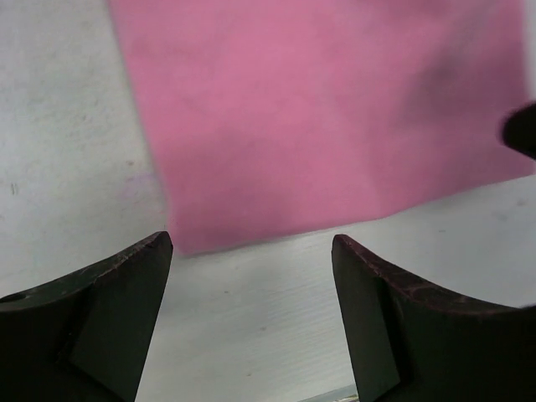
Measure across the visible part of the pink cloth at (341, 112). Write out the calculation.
Real size: about 25.4 cm
Edges: (144, 127), (527, 98)
Apparent size = sqrt((527 - 144)^2 + (127 - 98)^2) = 384 px
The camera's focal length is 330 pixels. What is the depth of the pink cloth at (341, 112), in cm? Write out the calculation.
Depth = focal length * real size / apparent size = 330 * 25.4 / 384 = 21.8 cm
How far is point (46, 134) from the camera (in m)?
0.185
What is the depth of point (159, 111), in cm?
19.2
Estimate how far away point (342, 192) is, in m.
0.218
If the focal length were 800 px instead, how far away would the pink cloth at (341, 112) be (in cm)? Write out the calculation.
Depth = focal length * real size / apparent size = 800 * 25.4 / 384 = 52.9 cm
